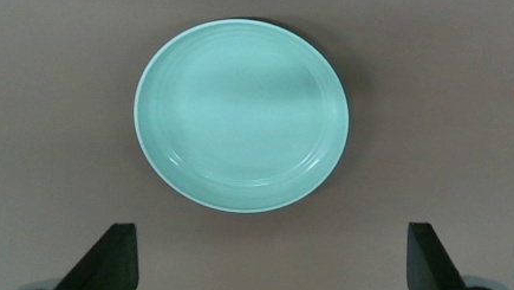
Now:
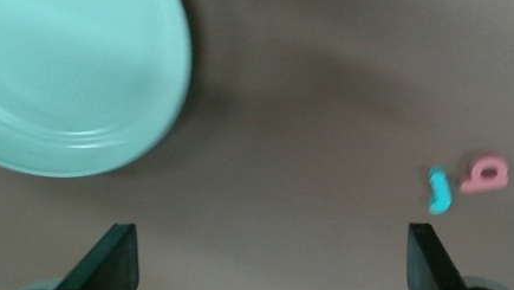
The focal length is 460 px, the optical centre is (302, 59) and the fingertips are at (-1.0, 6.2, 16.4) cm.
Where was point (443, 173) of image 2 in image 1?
out of view
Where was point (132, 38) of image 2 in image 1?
[299, 96]
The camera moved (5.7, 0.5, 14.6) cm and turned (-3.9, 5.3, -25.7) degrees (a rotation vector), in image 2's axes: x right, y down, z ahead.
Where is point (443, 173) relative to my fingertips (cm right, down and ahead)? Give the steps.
Same point in image 1: out of view, so can't triangulate
Depth by eye ≈ 31.9 cm
Right of the camera = (x − centre x) × depth / focal length = (443 − 302) × 31.9 / 460 = 9.8 cm
Down from the camera = (y − centre y) × depth / focal length = (173 − 59) × 31.9 / 460 = 7.9 cm
From the fingertips = (right, down, depth) − fingertips = (9.8, 7.9, 31.9) − (-1.0, 6.2, 16.4) = (10.8, 1.7, 15.5) cm
Between the fingers? no
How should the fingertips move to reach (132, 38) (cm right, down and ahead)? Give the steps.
Same point in image 1: (299, 96)
Lens distortion: small
Without the rotation = (299, 96) rotated by (3.9, -5.3, 25.7) degrees = (249, 51)
Shift in x = 249 − 132 = 117 px
Pixels from centre = 249 − 302 = -53 px
Depth = (focal length × move right − pixels from centre × move ahead) / shift = (460 × 5.7 − (-53) × 14.6) / 117 = (2622 − (-773.8)) / 117 = 3395.8 / 117 = 29.0 cm
Right of the camera = (x − centre x) × depth / focal length = (132 − 302) × 29.0 / 460 = -10.7 cm
Down from the camera = (y − centre y) × depth / focal length = (38 − 59) × 29.0 / 460 = -1.3 cm
From the fingertips = (right, down, depth) − fingertips = (-10.7, -1.3, 29.0) − (-1.0, 6.2, 16.4) = (-9.7, -7.5, 12.6) cm
Between the fingers? no
